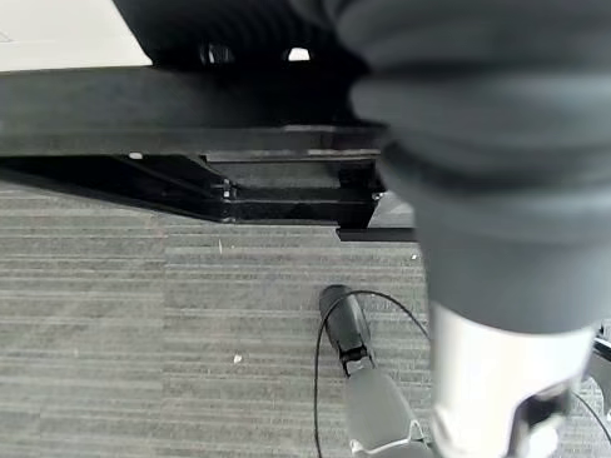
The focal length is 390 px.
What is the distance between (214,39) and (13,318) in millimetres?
843

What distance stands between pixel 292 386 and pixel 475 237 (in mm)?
653

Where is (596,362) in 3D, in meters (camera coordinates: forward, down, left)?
(0.476, 0.173, -0.376)

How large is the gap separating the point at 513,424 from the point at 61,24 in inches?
28.90

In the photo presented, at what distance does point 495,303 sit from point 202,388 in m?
0.690

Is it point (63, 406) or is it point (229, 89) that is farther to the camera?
point (63, 406)

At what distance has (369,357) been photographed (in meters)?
0.617

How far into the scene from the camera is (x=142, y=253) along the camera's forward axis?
0.699 m

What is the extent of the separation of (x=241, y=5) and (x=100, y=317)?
75.2cm

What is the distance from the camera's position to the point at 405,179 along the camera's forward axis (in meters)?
0.063

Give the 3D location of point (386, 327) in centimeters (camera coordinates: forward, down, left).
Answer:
(64.1, 16.6, -13.5)

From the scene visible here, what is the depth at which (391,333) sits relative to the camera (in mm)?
640

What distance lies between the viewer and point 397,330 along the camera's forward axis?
0.639 meters

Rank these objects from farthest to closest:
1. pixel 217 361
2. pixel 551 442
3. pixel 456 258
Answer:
pixel 217 361
pixel 551 442
pixel 456 258

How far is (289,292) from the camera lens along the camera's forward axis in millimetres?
665

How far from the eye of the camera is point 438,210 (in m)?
0.059

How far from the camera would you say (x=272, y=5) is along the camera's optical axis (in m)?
0.062

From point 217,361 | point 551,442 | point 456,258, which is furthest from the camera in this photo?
point 217,361

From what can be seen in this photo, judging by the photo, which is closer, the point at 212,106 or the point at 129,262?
the point at 212,106

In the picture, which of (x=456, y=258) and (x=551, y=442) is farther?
(x=551, y=442)

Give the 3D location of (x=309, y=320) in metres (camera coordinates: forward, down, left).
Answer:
(0.658, 0.158, -0.007)

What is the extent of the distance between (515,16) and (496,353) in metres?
0.065

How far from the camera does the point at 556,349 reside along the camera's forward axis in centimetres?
7.6
